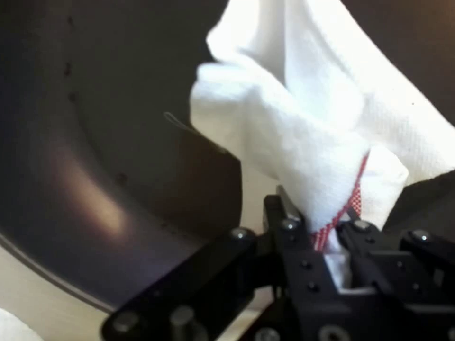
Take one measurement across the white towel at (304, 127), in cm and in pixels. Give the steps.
Actual span ≈ 6.9 cm
Edges: (258, 170), (383, 55)
Span in the image = √((383 - 258)² + (170 - 55)²) = 170 px
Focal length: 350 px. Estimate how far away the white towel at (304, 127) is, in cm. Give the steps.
Depth = focal length · actual span / span in the image = 350 · 6.9 / 170 = 14.2 cm
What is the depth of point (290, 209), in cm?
14.6
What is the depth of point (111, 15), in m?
0.161
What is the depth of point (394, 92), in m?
0.136
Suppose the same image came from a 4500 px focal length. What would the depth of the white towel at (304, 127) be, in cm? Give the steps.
Depth = focal length · actual span / span in the image = 4500 · 6.9 / 170 = 182.6 cm
